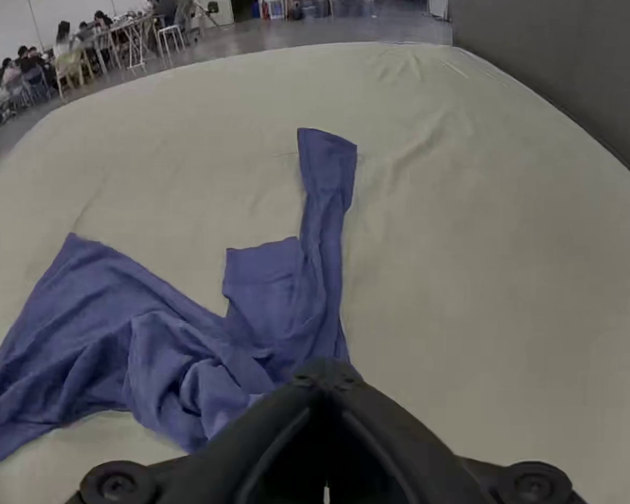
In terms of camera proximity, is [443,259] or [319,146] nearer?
[443,259]

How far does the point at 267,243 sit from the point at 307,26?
5460 mm

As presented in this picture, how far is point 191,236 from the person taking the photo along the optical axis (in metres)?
0.376

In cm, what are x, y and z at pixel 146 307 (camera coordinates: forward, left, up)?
(29.9, 18.5, -6.3)

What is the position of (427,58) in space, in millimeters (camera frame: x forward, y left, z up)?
(843, -379, 652)

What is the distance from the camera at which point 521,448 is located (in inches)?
7.36

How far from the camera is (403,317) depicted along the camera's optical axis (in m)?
0.283

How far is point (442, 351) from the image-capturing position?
257 millimetres

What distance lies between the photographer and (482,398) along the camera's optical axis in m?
0.223

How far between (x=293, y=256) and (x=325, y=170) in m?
0.159

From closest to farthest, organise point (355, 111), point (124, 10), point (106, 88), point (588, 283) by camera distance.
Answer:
point (588, 283)
point (355, 111)
point (106, 88)
point (124, 10)

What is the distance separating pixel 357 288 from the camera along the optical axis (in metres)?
0.310

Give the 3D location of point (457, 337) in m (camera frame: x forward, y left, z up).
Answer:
(0.264, -0.135, -0.083)

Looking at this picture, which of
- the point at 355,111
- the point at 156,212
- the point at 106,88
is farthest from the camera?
the point at 106,88

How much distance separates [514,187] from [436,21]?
6600 millimetres

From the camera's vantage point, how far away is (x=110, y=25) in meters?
3.252

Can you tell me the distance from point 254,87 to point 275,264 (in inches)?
24.02

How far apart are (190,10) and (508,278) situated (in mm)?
5787

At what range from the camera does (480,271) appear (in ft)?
1.007

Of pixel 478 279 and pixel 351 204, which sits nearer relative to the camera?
pixel 478 279

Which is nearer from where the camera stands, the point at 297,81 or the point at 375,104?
the point at 375,104

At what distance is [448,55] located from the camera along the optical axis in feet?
2.863

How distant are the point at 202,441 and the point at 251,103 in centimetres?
66.0
